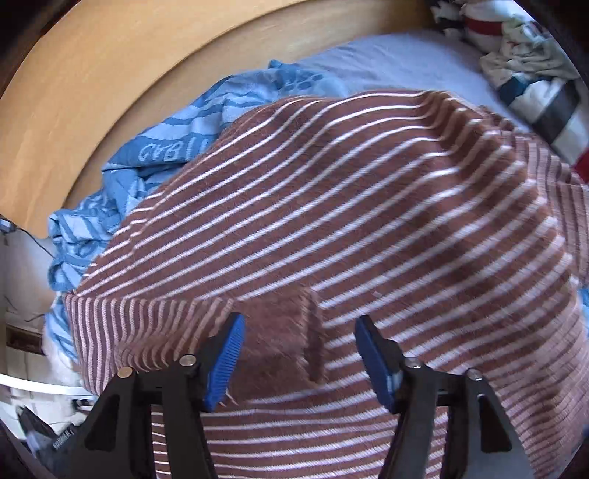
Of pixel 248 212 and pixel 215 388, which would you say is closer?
pixel 215 388

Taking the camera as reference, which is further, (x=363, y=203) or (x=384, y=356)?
(x=363, y=203)

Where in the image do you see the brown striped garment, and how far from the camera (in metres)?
(350, 206), 0.145 metres

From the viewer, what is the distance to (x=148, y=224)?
0.20 meters

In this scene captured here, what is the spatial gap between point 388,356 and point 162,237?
202 mm

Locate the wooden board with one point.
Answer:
(92, 85)

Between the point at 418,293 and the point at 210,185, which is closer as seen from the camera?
the point at 418,293

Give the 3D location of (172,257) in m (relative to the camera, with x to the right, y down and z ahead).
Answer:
(-0.108, 0.002, 0.181)

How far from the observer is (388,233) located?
13.5cm

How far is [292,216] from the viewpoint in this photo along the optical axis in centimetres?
15.7

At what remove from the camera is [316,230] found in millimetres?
151

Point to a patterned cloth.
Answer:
(534, 74)

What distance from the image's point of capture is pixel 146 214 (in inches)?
7.86

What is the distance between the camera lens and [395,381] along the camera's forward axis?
6.6cm

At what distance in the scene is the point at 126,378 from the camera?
0.06m

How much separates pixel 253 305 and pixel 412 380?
113 mm

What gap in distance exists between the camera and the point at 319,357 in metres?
0.13

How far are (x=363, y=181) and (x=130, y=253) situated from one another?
0.758ft

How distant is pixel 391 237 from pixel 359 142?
7.0 cm

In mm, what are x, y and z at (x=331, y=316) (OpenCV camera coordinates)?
(24, 39, 137)
